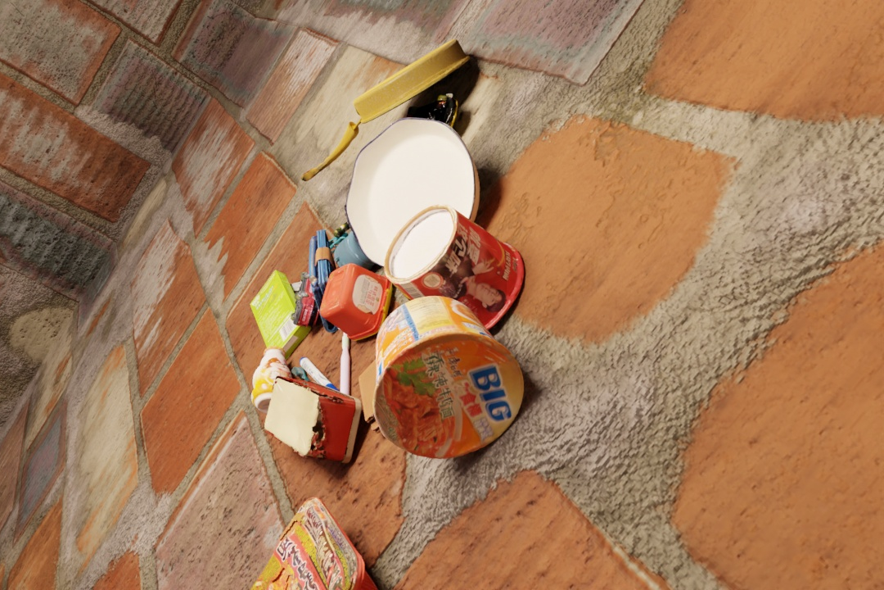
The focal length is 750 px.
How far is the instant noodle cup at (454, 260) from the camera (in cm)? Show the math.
Edges: (397, 232), (512, 306)
Real size: about 15.7 cm
Apparent size = sqrt((512 - 397)^2 + (306 - 232)^2) = 137 px
Distance = focal length * real size / apparent size = 750 * 15.7 / 137 = 85.9 cm
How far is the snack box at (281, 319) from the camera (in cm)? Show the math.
Edges: (264, 284), (294, 351)
Real size: about 12.5 cm
Apparent size = sqrt((294 - 264)^2 + (351 - 284)^2) = 73 px
Distance = focal length * real size / apparent size = 750 * 12.5 / 73 = 128.4 cm
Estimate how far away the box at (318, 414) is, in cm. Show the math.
Edges: (267, 409), (357, 431)
Real size: about 12.3 cm
Apparent size = sqrt((357 - 267)^2 + (431 - 409)^2) = 93 px
Distance = focal length * real size / apparent size = 750 * 12.3 / 93 = 99.2 cm
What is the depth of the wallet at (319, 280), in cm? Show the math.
Edges: (322, 229), (326, 331)
Real size: about 15.8 cm
Apparent size = sqrt((326 - 322)^2 + (331 - 229)^2) = 102 px
Distance = focal length * real size / apparent size = 750 * 15.8 / 102 = 116.2 cm
